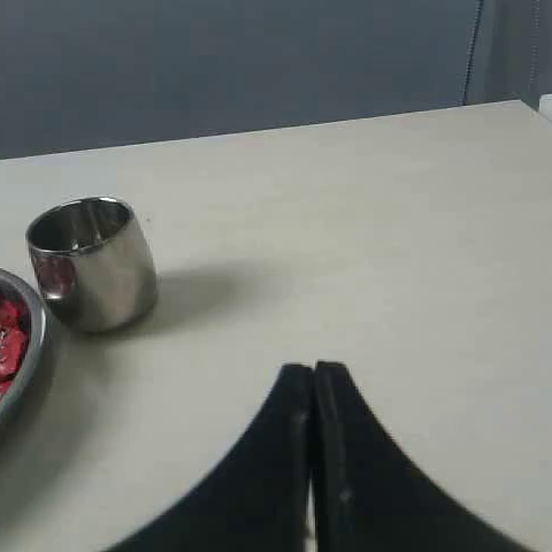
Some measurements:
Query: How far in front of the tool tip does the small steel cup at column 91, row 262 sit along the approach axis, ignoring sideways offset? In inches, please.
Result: Looks like 9.1 in.
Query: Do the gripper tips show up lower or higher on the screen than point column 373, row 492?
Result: The gripper tips are higher in the image.
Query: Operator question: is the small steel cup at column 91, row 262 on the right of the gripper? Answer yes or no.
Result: No
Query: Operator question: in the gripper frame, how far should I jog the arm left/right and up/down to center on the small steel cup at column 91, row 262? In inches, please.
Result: Shift 5.4 in left and 2.3 in down.
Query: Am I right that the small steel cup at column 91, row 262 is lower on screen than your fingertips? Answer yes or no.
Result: No.
